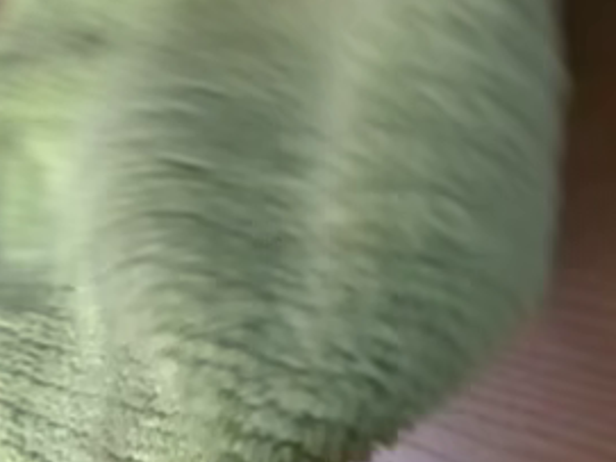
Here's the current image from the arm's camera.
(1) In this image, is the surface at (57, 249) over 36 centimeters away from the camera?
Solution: No
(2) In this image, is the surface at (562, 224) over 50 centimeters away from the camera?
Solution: No
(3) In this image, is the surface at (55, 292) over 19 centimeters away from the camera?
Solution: Yes
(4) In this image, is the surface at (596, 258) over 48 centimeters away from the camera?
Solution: No
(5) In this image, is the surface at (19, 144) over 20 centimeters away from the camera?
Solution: Yes
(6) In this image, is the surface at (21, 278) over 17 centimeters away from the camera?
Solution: Yes
